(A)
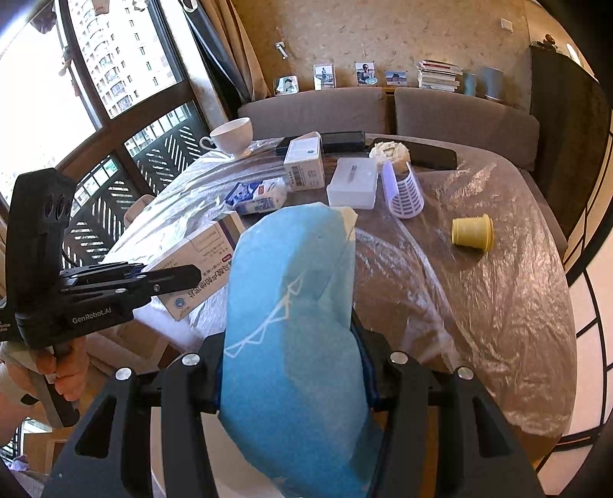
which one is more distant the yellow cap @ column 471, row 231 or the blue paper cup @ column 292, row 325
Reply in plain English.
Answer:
The farther one is the yellow cap.
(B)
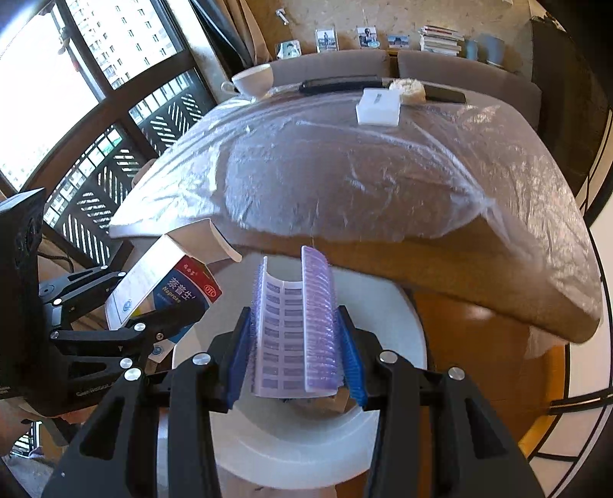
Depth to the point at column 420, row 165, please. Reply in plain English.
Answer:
It's 20.1 cm away.
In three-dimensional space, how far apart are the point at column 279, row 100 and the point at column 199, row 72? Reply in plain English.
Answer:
Approximately 130.2 cm.
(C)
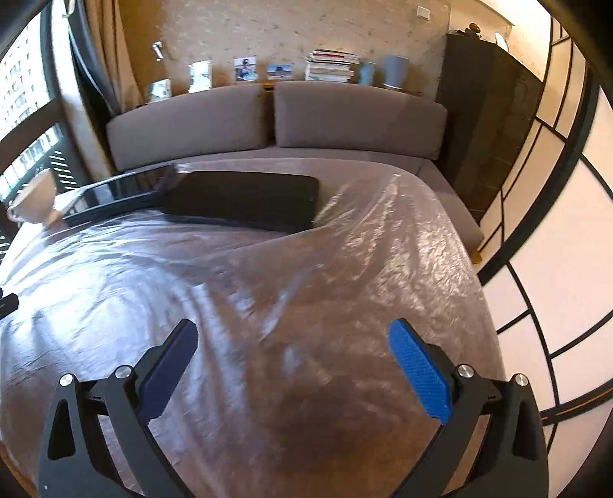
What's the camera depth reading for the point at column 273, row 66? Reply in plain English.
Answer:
The point at column 273, row 66 sits about 97.3 cm away.
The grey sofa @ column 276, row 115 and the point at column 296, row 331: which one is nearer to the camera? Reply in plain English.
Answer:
Pretty sure it's the point at column 296, row 331.
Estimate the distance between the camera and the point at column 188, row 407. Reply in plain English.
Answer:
Its depth is about 10.6 cm.
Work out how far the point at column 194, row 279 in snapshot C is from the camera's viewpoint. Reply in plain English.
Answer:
15.9 cm from the camera.
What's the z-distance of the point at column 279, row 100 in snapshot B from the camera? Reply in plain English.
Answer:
About 39.0 cm.
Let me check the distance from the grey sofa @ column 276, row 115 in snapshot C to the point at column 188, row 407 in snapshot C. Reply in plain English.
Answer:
About 116.9 cm.
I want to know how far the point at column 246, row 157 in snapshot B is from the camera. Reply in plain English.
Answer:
29.2 cm from the camera.
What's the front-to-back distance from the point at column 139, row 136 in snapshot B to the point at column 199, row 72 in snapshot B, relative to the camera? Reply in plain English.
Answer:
About 16.1 cm further away.
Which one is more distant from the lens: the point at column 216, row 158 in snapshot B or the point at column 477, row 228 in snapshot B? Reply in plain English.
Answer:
The point at column 216, row 158 in snapshot B is further away.
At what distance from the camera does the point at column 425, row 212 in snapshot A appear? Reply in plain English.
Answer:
24.1 cm.
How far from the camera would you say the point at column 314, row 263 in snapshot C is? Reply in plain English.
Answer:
16.7 cm, roughly.
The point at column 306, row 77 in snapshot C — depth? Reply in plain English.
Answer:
About 100.1 cm.
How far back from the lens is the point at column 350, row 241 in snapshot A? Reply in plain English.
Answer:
It's about 9.2 cm away.
